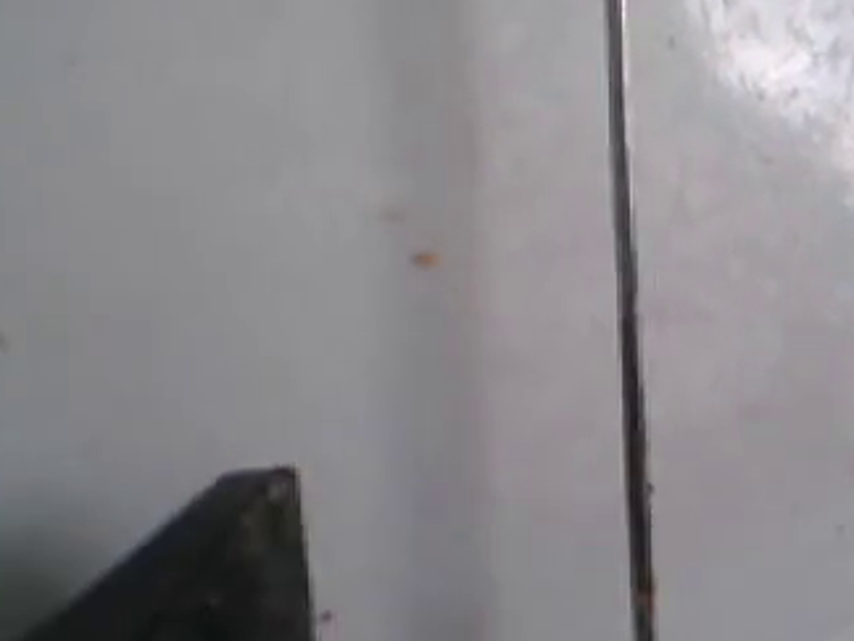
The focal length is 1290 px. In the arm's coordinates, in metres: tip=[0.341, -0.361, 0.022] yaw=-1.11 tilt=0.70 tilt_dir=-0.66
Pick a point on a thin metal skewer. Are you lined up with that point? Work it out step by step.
Thin metal skewer: at (636, 470)
Where the gripper would land if it went straight down: (457, 481)
Offset right in the image ≈ 0.023 m
Offset up in the image ≈ -0.001 m
Image right, in the arm's axes = (cos(yaw), sin(yaw)) = (cos(-1.11), sin(-1.11)) = (0.445, -0.896)
Image up, in the arm's axes = (-sin(yaw), cos(yaw)) = (0.896, 0.445)
Move = offset right · image right + offset up · image up = 0.023 · (0.445, -0.896) + (-0.001) · (0.896, 0.445) = (0.009, -0.021) m
Goal = tip + move = (0.341, -0.361) + (0.009, -0.021) = (0.350, -0.382) m
Length of the move = √(0.009² + (-0.021)²) = 0.023 m
Lined up (within 0.02 m)? 0.023 ≥ 0.02, so no
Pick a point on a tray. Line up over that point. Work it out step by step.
Tray: at (191, 88)
Where the gripper would land if it went straight down: (457, 481)
Offset right in the image ≈ -0.027 m
Offset up in the image ≈ 0.044 m
Image right, in the arm's axes = (cos(yaw), sin(yaw)) = (cos(-1.11), sin(-1.11)) = (0.445, -0.896)
Image up, in the arm's axes = (-sin(yaw), cos(yaw)) = (0.896, 0.445)
Move = offset right · image right + offset up · image up = -0.027 · (0.445, -0.896) + 0.044 · (0.896, 0.445) = (0.027, 0.044) m
Goal = tip + move = (0.341, -0.361) + (0.027, 0.044) = (0.368, -0.317) m
Length of the move = √(0.027² + 0.044²) = 0.052 m
Lined up already (within 0.02 m)? 0.052 ≥ 0.02, so no
